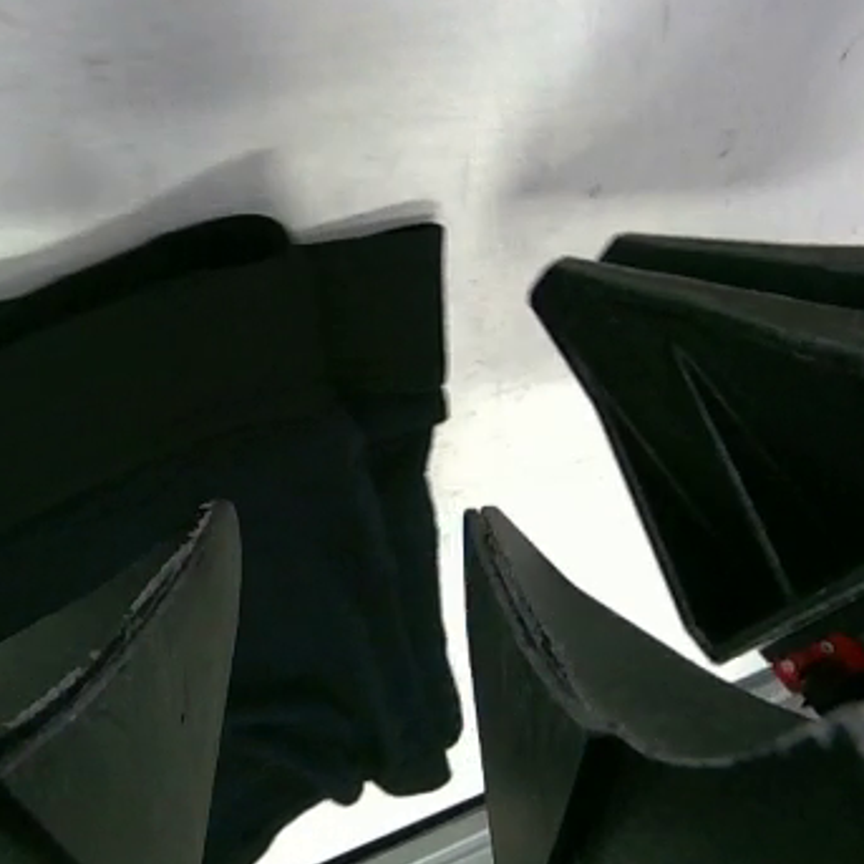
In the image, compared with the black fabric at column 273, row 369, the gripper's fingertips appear lower.
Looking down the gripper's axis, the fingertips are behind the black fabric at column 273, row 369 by 5.8 centimetres.
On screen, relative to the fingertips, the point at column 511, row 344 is higher.
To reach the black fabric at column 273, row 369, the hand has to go left.
